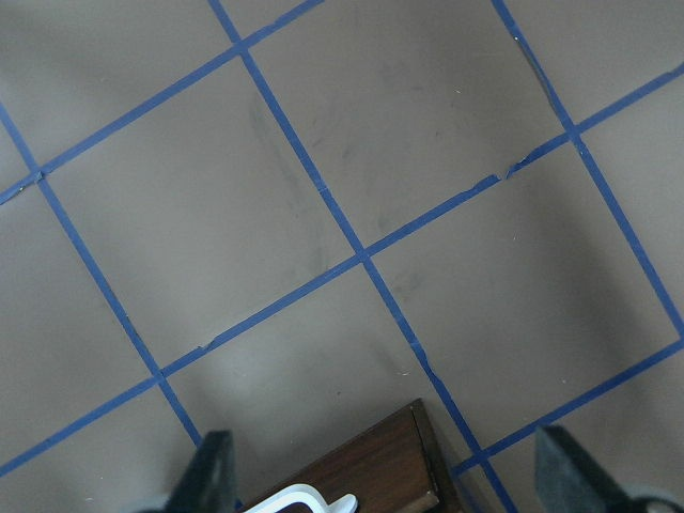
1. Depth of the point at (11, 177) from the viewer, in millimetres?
503
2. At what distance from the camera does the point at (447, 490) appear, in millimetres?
321
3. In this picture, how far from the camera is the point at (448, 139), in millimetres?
489
